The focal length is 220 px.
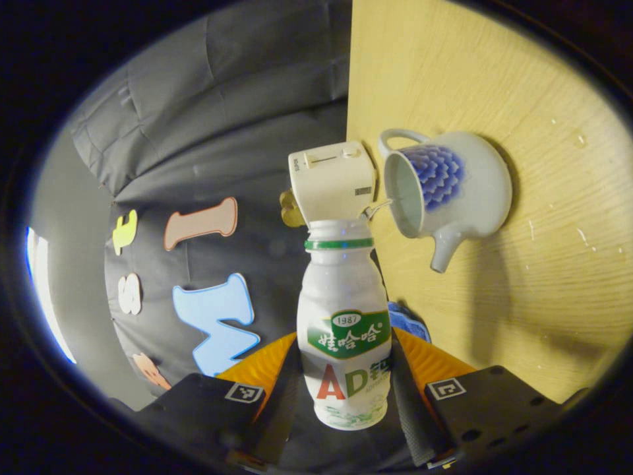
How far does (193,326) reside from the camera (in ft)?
1.76

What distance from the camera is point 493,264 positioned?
0.402ft

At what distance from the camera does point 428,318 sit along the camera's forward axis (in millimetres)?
282

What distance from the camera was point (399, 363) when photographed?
0.288ft

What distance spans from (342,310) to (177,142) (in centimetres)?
76.1

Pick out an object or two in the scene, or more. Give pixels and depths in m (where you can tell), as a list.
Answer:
- water bottle (345, 330)
- toaster (332, 179): 0.364 m
- teapot (450, 185): 0.087 m
- thin stream (376, 208)

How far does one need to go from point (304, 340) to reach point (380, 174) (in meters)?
0.34

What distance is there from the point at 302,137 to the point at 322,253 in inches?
22.12

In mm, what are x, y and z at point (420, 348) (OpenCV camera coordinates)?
(59, 74, 97)

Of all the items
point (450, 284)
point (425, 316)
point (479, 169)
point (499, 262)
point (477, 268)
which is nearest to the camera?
point (479, 169)

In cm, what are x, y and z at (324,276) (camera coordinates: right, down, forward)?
(0.4, 2.3, 10.9)

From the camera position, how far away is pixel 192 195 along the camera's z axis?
0.67 metres

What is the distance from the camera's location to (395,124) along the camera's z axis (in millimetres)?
219

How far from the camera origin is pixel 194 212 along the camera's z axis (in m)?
0.65

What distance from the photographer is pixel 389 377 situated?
104 millimetres

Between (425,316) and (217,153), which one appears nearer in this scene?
(425,316)

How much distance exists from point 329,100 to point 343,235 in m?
0.64

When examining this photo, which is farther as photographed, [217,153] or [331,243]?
[217,153]
